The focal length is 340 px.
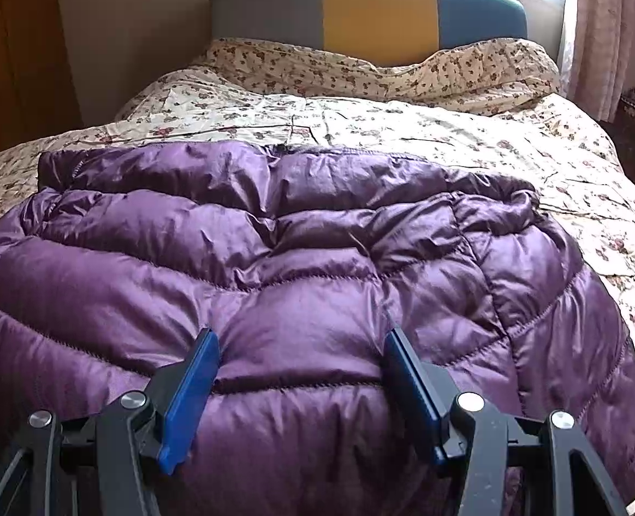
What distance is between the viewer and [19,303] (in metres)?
0.116

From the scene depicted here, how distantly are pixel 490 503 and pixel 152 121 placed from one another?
58.3cm

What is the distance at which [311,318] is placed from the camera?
12.6cm

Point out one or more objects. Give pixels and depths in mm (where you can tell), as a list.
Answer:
- bed [588,172]
- jacket [277,282]: 148 mm
- bedspread [490,144]: 424 mm

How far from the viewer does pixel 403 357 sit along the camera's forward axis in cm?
9.9

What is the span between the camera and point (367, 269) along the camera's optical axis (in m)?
0.154

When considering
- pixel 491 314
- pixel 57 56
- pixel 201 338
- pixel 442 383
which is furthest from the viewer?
pixel 57 56

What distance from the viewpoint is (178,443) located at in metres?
0.069

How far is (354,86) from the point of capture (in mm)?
911

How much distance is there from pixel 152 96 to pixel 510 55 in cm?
110.3

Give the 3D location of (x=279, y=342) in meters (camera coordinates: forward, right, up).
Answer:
(0.116, -0.013, -0.030)

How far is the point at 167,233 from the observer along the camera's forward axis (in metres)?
0.157

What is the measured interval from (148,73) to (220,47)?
0.619 metres

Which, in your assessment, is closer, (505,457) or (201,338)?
(505,457)

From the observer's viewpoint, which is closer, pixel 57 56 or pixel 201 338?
pixel 201 338

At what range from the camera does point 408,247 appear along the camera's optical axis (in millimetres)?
161

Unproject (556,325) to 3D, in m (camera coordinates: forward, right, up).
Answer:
(0.122, 0.108, -0.030)

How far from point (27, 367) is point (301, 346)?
0.119 metres
